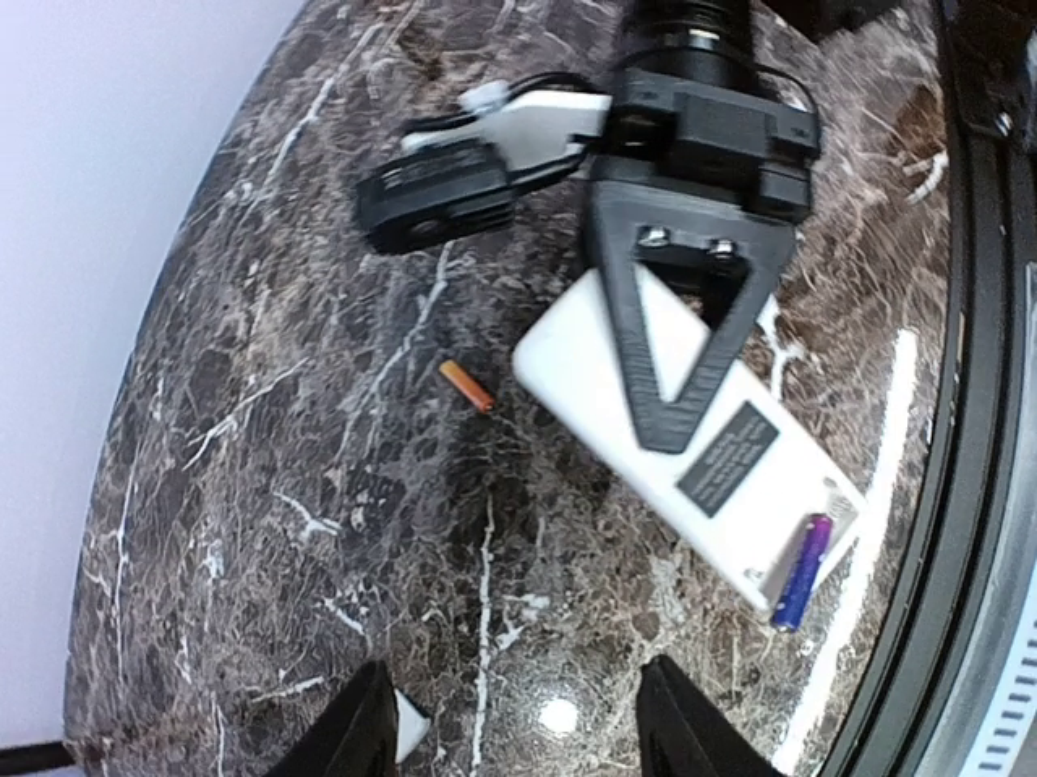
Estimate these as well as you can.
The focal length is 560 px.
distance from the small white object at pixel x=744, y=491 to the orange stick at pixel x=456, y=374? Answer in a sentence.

My estimate is 22.3 cm.

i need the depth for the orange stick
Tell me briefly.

35.3 cm from the camera.

